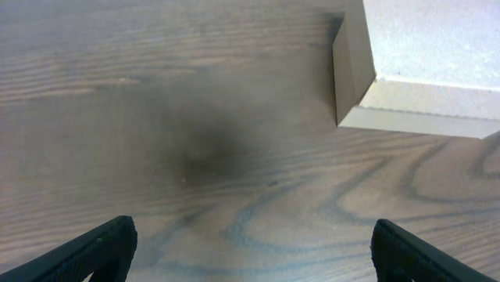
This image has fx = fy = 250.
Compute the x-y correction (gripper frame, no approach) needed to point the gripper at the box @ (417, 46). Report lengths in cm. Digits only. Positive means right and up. (15.7, 4.8)
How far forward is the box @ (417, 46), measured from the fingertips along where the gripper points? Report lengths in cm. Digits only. 18.3
